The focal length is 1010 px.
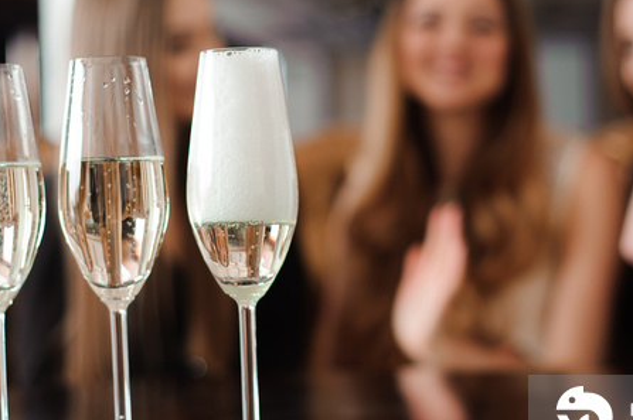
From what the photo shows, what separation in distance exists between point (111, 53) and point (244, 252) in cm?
145

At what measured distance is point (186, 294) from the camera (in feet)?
6.57

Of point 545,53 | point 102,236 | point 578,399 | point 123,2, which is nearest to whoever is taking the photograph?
point 102,236

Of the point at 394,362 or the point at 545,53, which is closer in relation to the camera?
the point at 394,362

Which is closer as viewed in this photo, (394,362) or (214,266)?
(214,266)

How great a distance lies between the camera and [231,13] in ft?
10.5

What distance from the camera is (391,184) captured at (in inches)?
84.1

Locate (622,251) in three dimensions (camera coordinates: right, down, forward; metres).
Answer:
(0.64, 0.09, 2.11)

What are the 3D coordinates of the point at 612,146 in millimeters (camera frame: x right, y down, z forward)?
(653, -141, 2244)

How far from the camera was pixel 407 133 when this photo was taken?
213cm

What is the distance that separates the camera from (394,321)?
2.13 m

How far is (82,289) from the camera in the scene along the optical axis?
5.98 feet

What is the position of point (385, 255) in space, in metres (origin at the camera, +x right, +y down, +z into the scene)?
(0.15, 0.10, 2.15)

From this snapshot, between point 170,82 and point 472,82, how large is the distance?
0.63m

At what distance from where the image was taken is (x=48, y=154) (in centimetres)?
217

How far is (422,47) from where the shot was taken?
2159 millimetres

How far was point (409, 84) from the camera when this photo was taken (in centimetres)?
214

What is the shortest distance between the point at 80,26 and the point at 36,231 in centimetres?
143

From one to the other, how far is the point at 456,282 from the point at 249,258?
5.26ft

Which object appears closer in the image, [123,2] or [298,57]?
[123,2]

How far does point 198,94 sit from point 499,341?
5.35ft

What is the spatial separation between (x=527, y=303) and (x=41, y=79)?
261cm

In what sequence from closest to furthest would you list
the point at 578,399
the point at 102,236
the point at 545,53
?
the point at 102,236 < the point at 578,399 < the point at 545,53
